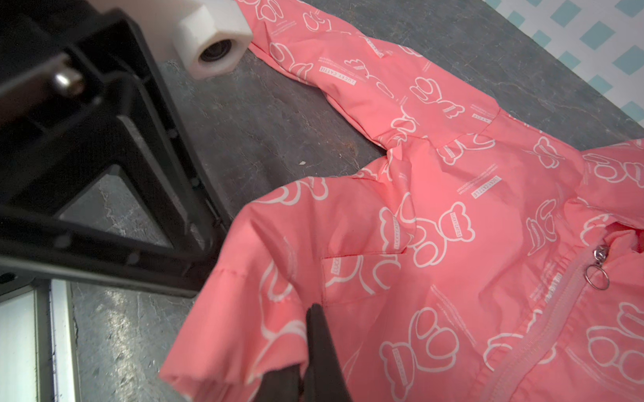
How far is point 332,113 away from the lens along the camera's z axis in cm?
30.5

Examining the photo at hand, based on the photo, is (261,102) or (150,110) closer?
(150,110)

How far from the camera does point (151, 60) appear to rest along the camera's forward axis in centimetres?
6.9

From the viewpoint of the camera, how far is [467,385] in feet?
0.678

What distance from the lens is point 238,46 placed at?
131 mm

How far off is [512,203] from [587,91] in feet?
1.213

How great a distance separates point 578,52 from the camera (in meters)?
0.490

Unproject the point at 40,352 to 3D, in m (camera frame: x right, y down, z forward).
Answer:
(-0.175, 0.088, 0.154)

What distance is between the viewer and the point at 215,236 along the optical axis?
0.086m

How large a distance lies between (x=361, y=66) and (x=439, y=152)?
12.9cm

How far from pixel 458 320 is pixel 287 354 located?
19.6 centimetres

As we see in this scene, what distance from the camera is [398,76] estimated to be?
330mm

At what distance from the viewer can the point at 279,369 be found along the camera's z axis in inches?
2.75

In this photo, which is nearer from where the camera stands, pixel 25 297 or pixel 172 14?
pixel 172 14

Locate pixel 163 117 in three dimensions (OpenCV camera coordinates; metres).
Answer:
(-0.048, -0.024, 0.075)

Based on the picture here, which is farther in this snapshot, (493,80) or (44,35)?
(493,80)

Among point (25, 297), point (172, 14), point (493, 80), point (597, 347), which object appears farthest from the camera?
point (493, 80)

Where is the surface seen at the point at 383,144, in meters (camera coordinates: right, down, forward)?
(0.065, -0.058, 0.293)

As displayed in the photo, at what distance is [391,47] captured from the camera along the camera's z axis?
34.4 centimetres

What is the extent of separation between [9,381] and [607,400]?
394 millimetres

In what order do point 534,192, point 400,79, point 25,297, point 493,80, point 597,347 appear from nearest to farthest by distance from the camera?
point 25,297
point 597,347
point 534,192
point 400,79
point 493,80

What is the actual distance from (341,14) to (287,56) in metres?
0.178

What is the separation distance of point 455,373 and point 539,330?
8.8cm
